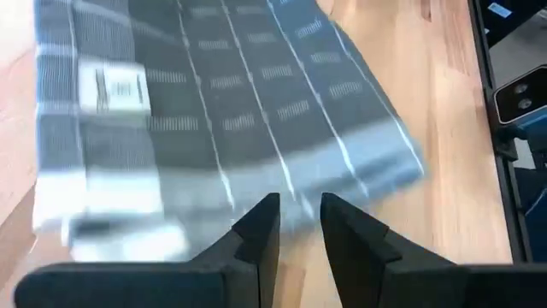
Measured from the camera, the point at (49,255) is 4.7 inches away.
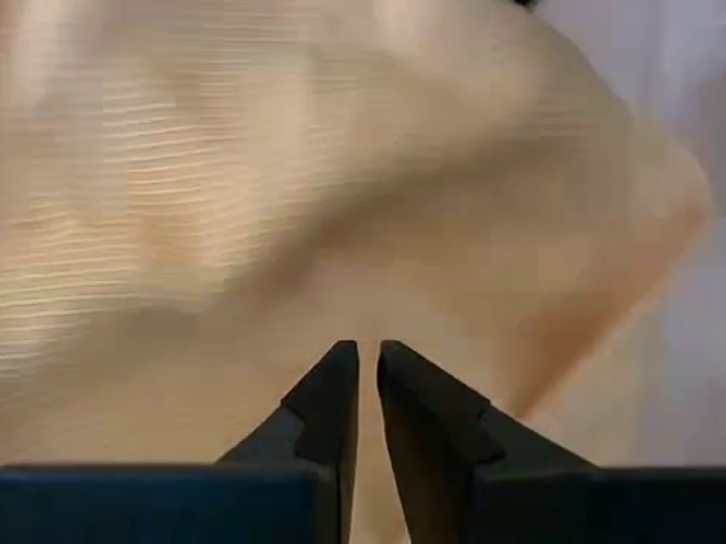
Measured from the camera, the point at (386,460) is 6.7 inches away.
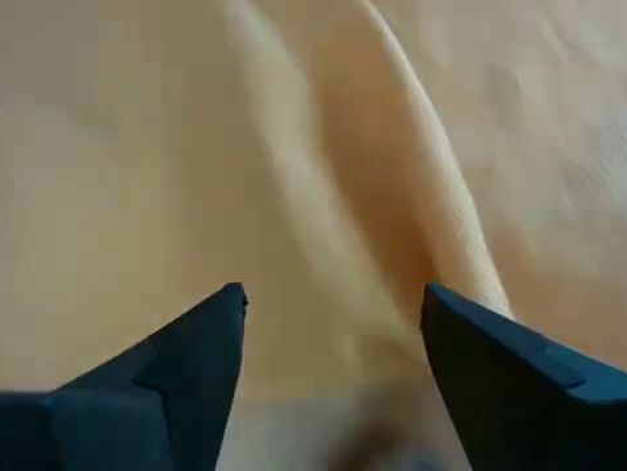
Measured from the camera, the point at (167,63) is 8.9 inches away.
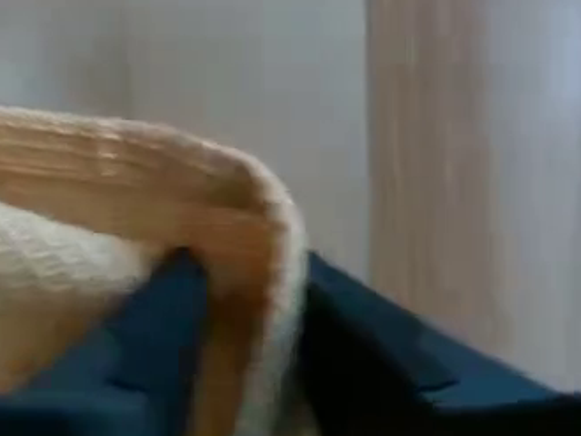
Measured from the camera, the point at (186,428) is 3.5 inches away.
